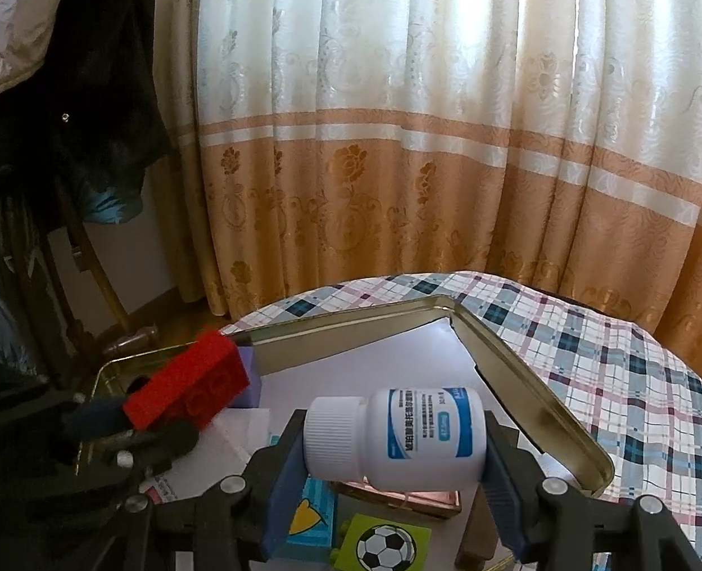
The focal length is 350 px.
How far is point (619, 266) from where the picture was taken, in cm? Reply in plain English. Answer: Roughly 41.2 cm.
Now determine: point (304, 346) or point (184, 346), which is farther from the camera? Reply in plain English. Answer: Point (304, 346) lies farther out.
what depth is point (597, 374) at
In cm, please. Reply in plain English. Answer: Roughly 25.0 cm from the viewpoint.
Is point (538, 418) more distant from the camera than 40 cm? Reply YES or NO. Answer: NO
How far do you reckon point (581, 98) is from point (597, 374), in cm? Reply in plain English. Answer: It's about 39.0 cm.
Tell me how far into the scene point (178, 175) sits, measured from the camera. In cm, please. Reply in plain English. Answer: Approximately 104.3 cm.
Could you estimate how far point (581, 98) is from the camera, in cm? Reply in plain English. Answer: 36.4 cm or so.
